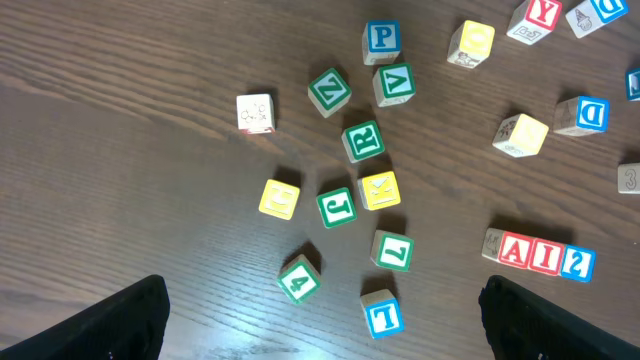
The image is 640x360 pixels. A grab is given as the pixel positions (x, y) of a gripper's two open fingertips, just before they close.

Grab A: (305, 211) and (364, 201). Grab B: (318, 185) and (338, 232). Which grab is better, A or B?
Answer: B

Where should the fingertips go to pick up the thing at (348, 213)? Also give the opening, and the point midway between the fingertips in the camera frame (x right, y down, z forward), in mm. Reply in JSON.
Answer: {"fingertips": [[333, 236], [336, 176]], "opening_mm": 58, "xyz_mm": [12, 25, 313]}

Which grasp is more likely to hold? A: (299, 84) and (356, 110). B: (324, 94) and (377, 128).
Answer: A

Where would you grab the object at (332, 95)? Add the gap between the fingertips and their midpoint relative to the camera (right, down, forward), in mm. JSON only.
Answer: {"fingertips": [[307, 113], [349, 81]], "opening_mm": 53, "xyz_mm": [6, -80, 316]}

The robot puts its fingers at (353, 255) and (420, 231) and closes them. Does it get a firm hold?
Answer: Yes

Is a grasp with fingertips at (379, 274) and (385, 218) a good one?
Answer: Yes

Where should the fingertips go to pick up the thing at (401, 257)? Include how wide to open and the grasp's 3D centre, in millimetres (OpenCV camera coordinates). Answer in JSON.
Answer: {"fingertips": [[362, 241], [414, 252]], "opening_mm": 53, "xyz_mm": [64, 65, 314]}

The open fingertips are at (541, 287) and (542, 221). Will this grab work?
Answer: Yes

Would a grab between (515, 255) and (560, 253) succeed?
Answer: No

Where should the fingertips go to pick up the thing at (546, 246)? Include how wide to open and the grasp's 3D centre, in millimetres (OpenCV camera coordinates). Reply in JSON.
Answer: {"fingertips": [[525, 278], [535, 226]], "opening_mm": 52, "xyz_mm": [206, 71, 319]}

